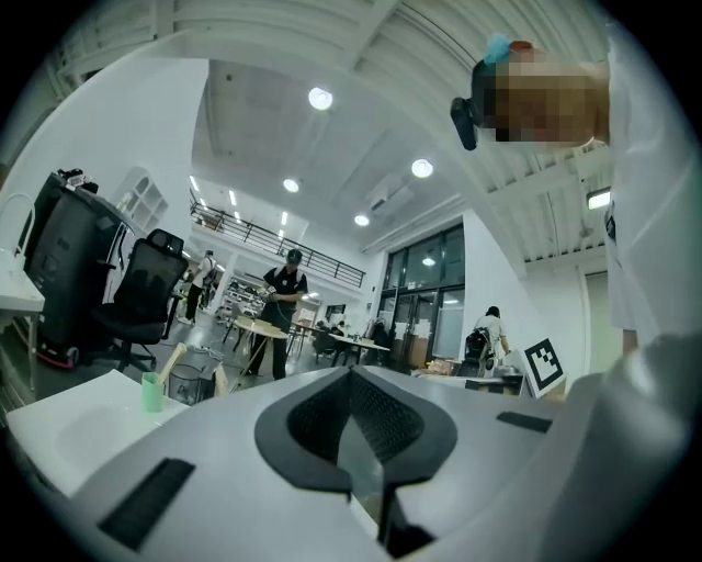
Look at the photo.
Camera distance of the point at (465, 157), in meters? The camera is 1.18 m from the point at (465, 157).
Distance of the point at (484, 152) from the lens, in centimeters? About 107 cm from the camera.
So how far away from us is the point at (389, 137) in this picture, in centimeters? 362 cm, roughly.
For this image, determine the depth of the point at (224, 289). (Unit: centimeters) Around 474 cm.
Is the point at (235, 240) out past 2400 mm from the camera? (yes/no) Yes.
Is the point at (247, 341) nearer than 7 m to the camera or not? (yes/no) Yes.
